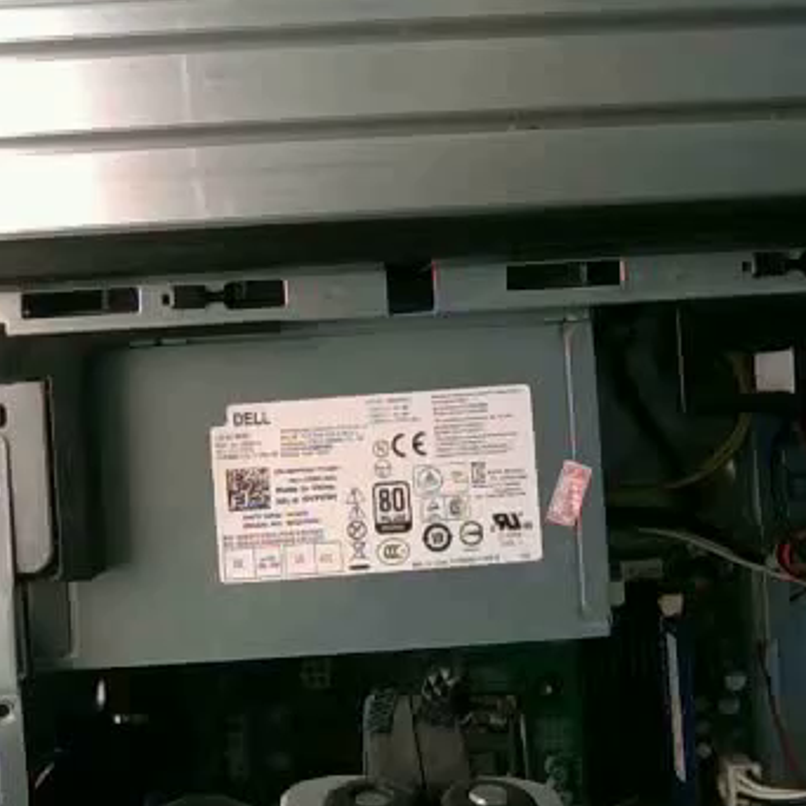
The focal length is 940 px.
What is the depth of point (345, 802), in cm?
10.8
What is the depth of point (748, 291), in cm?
21.5
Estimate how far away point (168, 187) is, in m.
0.380
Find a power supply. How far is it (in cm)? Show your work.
Location: (335, 500)
Opposite edges: (100, 505), (556, 477)
Apparent size = √((556 - 100)² + (505 - 477)²) = 457 px
Physical size ≈ 10.9 cm
Distance = focal length × physical size / apparent size = 940 × 10.9 / 457 = 22.4 cm
